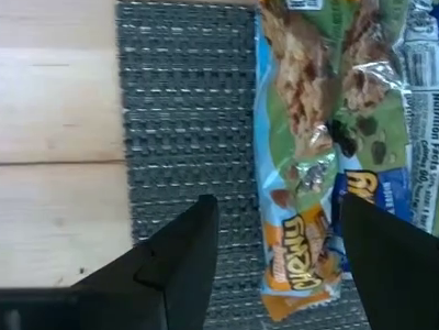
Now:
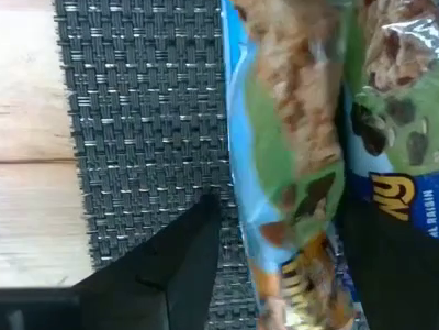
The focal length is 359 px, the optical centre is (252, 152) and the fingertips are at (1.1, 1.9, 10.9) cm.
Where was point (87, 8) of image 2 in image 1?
[141, 49]
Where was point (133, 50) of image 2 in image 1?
[173, 79]
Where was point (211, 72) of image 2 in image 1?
[228, 95]
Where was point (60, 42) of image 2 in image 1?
[120, 73]
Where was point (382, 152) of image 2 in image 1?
[353, 155]
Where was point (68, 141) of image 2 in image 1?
[120, 146]
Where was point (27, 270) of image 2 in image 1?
[82, 248]
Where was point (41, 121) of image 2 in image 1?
[101, 132]
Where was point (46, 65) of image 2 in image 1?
[108, 90]
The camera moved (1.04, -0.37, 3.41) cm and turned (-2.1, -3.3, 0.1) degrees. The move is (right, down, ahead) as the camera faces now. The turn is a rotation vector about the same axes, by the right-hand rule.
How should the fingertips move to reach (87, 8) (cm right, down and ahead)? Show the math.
In image 1: (141, 49)
Lens distortion: small
Without the rotation = (141, 49) rotated by (2.1, 3.3, -0.1) degrees = (162, 37)
Shift in x = 162 - 87 = 75 px
Pixels from centre = 162 - 252 = -90 px
Depth = (focal length * move right - pixels from centre * move ahead) / shift = (359 * 1.04 - (-90) * 3.41) / 75 = (373.36 - (-306.9)) / 75 = 680.26 / 75 = 9.1 cm
Right of the camera = (x - centre x) * depth / focal length = (87 - 252) * 9.1 / 359 = -4.2 cm
Down from the camera = (y - centre y) * depth / focal length = (8 - 152) * 9.1 / 359 = -3.7 cm
From the fingertips = (right, down, depth) - fingertips = (-4.2, -3.7, 9.1) - (1.1, 1.9, 10.9) = (-5.3, -5.6, -1.8) cm
Between the fingers? no
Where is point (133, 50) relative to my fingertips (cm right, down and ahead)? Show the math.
In image 1: (173, 79)
Lens distortion: small
Without the rotation = (173, 79) rotated by (2.1, 3.3, -0.1) degrees = (194, 66)
Shift in x = 194 - 133 = 61 px
Pixels from centre = 194 - 252 = -58 px
Depth = (focal length * move right - pixels from centre * move ahead) / shift = (359 * 1.04 - (-58) * 3.41) / 61 = (373.36 - (-197.78)) / 61 = 571.14 / 61 = 9.4 cm
Right of the camera = (x - centre x) * depth / focal length = (133 - 252) * 9.4 / 359 = -3.1 cm
Down from the camera = (y - centre y) * depth / focal length = (50 - 152) * 9.4 / 359 = -2.7 cm
From the fingertips = (right, down, depth) - fingertips = (-3.1, -2.7, 9.4) - (1.1, 1.9, 10.9) = (-4.2, -4.6, -1.5) cm
Between the fingers? no
